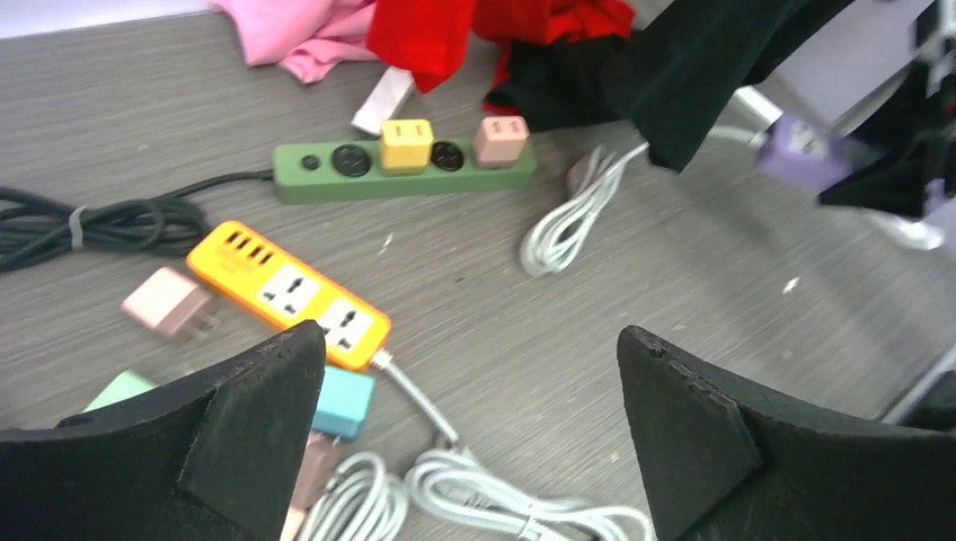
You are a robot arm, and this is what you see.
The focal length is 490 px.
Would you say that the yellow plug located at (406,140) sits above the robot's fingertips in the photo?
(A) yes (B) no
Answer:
A
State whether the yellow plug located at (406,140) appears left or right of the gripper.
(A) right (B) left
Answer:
B
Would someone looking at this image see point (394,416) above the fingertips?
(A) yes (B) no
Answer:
B
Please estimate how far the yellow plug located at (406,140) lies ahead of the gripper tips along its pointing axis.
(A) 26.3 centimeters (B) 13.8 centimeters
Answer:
A
